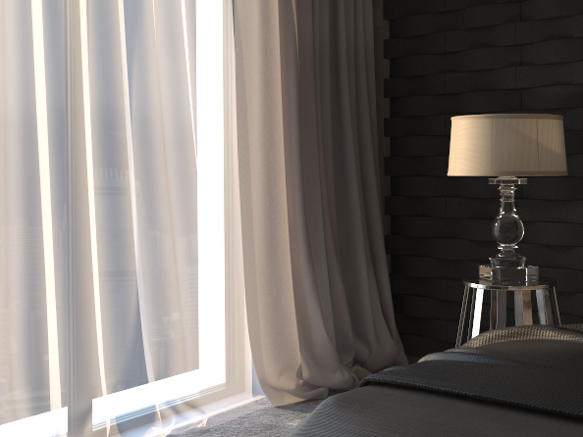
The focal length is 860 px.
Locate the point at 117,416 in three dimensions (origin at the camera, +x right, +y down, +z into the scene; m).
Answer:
(-0.64, 0.73, 3.36)

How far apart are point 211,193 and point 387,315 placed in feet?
3.90

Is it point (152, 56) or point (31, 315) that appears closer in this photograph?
point (31, 315)

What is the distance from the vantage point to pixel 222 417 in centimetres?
371

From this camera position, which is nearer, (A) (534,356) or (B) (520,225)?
(A) (534,356)

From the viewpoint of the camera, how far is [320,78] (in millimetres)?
4124

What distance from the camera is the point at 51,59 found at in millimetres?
3046

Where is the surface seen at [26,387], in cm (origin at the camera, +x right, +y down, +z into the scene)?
(-86, 55, 302)

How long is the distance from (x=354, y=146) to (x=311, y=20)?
67 cm

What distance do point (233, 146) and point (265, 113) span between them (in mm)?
224

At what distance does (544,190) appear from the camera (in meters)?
3.68

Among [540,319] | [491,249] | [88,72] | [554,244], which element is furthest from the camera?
[491,249]

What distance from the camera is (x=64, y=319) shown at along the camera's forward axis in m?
3.14

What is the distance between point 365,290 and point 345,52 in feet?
3.80

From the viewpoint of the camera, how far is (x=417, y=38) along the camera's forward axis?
4.21m

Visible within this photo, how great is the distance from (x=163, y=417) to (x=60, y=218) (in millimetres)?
927

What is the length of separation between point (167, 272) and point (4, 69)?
992 mm

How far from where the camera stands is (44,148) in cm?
295

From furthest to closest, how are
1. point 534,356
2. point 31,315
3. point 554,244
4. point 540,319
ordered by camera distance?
point 554,244 > point 540,319 > point 31,315 > point 534,356

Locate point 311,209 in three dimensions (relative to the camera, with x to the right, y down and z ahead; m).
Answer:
(0.10, -0.04, 4.00)

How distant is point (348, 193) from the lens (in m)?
4.17

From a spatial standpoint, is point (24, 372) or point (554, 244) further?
point (554, 244)

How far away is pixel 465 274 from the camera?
13.3 ft
